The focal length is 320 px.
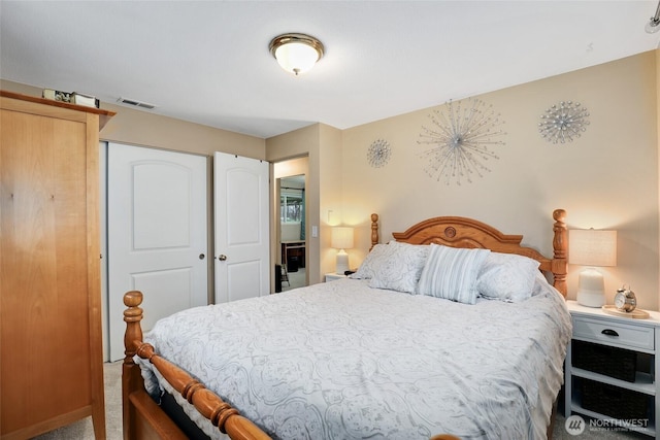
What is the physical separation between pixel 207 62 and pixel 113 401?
2490mm

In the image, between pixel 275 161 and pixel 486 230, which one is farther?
pixel 275 161

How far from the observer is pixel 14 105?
1648 millimetres

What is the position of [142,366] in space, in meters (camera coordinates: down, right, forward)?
(0.70, -0.90, 1.52)

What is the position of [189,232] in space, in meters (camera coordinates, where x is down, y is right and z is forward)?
(0.13, -1.51, 3.40)

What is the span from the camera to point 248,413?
1030 millimetres

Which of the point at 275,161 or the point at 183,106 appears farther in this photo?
the point at 275,161

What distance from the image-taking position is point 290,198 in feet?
25.0

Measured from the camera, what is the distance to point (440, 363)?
3.69 feet

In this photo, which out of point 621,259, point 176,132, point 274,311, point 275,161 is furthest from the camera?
point 275,161

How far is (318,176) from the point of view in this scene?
353 centimetres

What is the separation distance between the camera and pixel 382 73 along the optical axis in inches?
92.1

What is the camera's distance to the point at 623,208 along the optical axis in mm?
2133

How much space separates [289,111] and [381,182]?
1.21 meters

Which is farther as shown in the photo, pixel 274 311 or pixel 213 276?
pixel 213 276

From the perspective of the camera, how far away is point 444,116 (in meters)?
2.96

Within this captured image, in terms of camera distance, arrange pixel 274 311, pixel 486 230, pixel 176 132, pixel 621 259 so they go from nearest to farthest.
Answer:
pixel 274 311, pixel 621 259, pixel 486 230, pixel 176 132

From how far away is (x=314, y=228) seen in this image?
141 inches

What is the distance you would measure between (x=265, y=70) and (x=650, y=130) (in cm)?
259

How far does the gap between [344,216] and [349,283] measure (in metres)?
1.27

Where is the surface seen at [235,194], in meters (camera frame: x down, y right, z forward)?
(-0.30, -1.08, 3.64)

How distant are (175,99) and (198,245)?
1520 mm

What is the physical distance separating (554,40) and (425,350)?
2014mm
